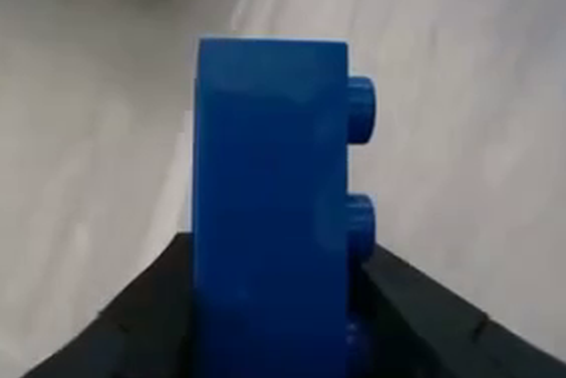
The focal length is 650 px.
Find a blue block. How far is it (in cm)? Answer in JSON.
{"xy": [286, 109], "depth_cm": 8.7}
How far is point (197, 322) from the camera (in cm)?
8.2
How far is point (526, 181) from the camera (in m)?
0.17
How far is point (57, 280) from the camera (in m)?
0.18
